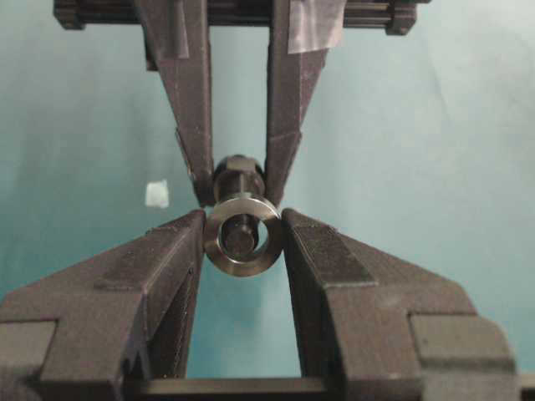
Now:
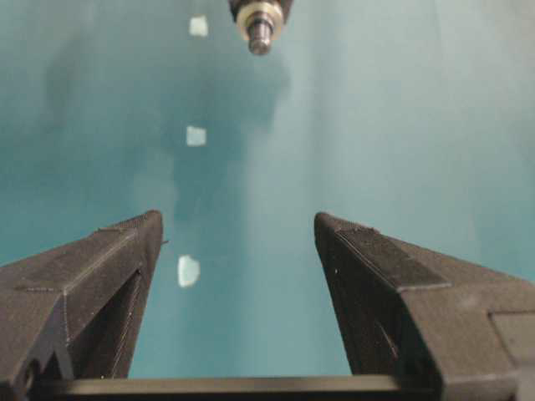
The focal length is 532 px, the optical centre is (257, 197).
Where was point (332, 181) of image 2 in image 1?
out of view
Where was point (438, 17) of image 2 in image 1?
[471, 170]
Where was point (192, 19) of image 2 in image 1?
[148, 183]
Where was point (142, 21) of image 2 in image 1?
[78, 188]
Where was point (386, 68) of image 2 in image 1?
[414, 243]
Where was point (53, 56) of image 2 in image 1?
out of view
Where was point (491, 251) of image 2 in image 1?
out of view
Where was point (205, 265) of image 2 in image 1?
out of view
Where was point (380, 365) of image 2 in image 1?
on the gripper
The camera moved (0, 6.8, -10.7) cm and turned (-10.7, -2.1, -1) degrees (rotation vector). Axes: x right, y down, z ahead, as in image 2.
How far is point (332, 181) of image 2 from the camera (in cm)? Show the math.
In image 1: out of view, so can't triangulate
Estimated depth ≈ 35.1 cm
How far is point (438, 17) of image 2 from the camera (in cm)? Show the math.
In image 1: (471, 170)
Lens distortion: small
Corrected for the turn = (471, 170) rotated by (10.7, 2.1, 1) degrees = (502, 71)
Parallax in x = 502 - 438 = 64 px
Pixels from centre = 502 - 257 = 245 px
Depth = (focal length * move right - pixels from centre * move ahead) / parallax = (532 * 0 - 245 * (-10.7)) / 64 = (0 - (-2621.5)) / 64 = 2621.5 / 64 = 41.0 cm
